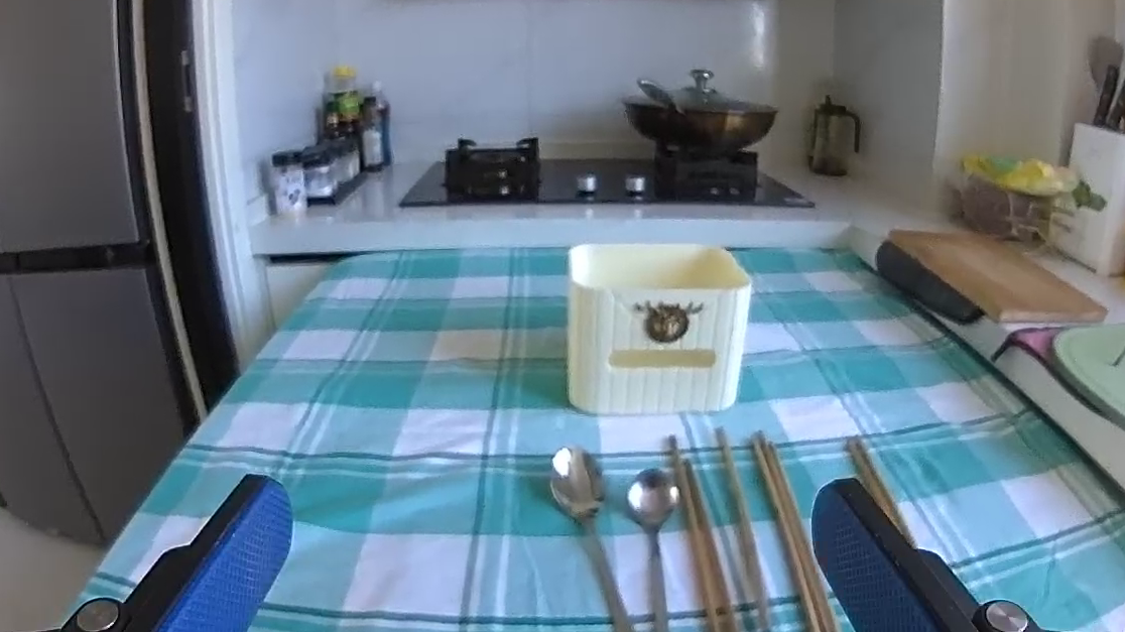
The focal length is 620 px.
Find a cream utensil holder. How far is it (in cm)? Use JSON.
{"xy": [656, 313], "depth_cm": 52.3}
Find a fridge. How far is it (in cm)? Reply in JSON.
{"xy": [91, 332], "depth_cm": 97.0}
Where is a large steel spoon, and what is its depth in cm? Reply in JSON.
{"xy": [579, 486], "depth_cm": 44.8}
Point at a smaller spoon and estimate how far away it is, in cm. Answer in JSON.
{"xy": [651, 500], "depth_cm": 43.1}
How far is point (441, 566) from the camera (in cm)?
38.9
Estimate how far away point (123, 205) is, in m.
0.879
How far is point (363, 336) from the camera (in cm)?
71.6
